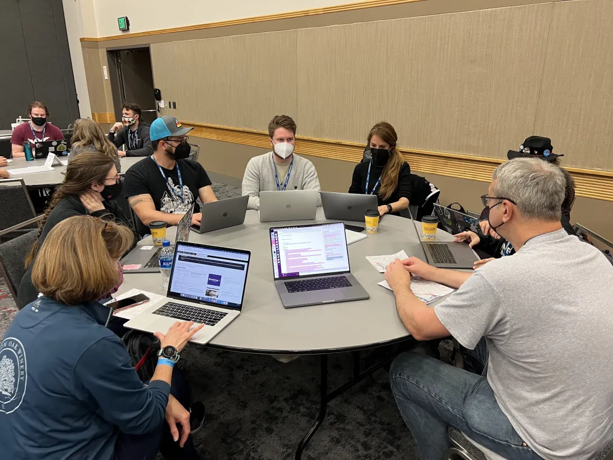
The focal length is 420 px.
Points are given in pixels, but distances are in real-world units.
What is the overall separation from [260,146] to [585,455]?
5315 mm

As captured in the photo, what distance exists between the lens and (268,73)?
557cm

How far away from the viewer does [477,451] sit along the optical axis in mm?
1413

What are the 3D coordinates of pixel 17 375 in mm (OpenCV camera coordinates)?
(-789, 397, 1155)

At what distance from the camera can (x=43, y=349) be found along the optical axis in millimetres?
1145

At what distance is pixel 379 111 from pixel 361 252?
266cm

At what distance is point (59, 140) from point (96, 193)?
3.55m

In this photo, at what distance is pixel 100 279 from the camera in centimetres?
126

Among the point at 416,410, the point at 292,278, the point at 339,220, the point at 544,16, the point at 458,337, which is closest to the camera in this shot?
the point at 458,337

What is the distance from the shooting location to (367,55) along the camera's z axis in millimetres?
4484

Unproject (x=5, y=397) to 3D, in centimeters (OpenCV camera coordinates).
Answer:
(-83, 46, 116)

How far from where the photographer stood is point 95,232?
131cm

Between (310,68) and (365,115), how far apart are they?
979 mm

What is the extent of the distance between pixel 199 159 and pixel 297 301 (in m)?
5.82

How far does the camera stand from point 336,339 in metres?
1.55

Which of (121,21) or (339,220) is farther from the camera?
(121,21)

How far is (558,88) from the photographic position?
3.37 metres

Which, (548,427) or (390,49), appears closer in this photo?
(548,427)

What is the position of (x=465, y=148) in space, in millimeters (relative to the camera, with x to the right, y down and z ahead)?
(1501, -773, 3994)

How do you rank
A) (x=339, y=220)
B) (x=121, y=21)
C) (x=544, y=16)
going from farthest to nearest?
(x=121, y=21) → (x=544, y=16) → (x=339, y=220)

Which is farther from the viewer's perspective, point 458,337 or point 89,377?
point 458,337

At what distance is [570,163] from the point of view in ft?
11.3

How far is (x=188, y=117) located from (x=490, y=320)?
669cm
